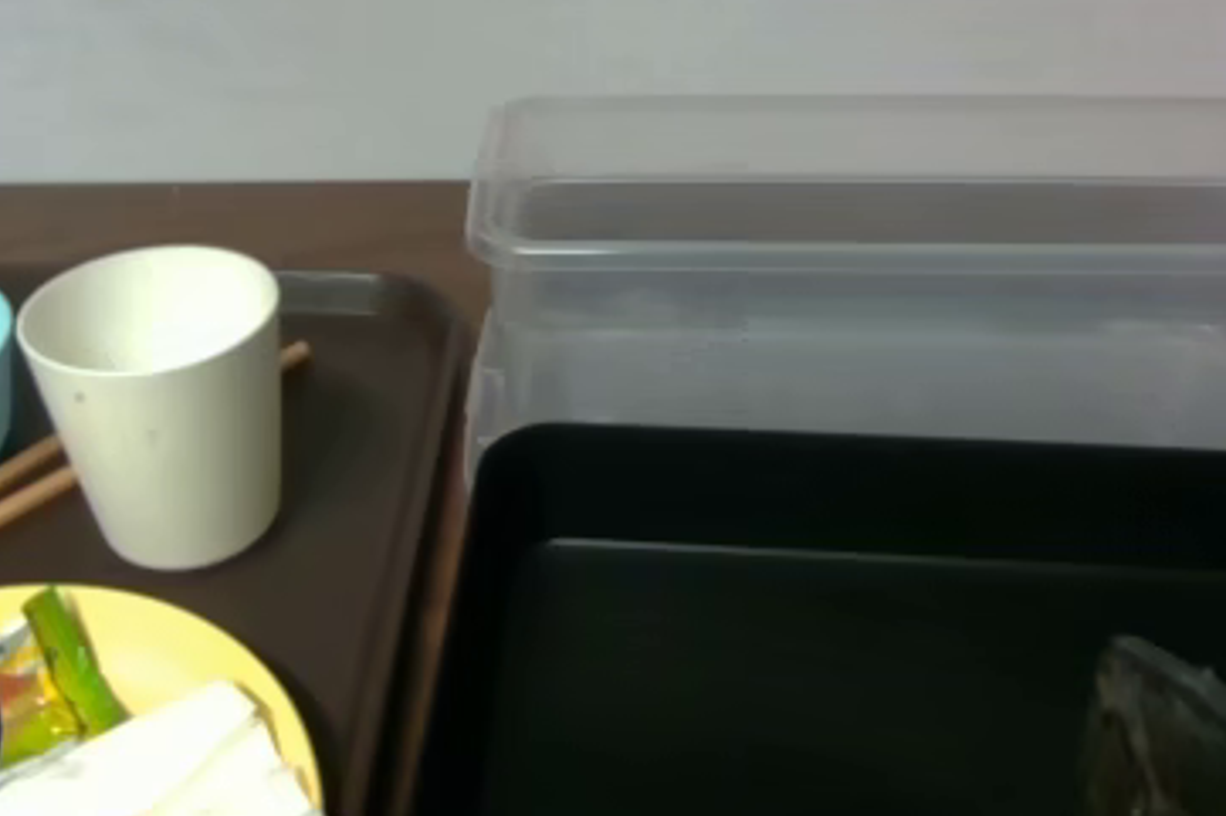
Question: Please tell me the depth of the small white cup located at (150, 323) as seen from the camera. Answer in millimetres. Format: JSON
Answer: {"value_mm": 356}

Question: Give the depth of the plate relative to the camera. Answer in millimetres. Format: JSON
Answer: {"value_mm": 309}

Question: In the real world, how long is the small white cup located at (150, 323) in millimetres? Format: JSON
Answer: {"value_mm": 100}

Question: Before the grasp: does the small white cup located at (150, 323) fit within a 49 millimeters grip aperture? Format: JSON
Answer: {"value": false}

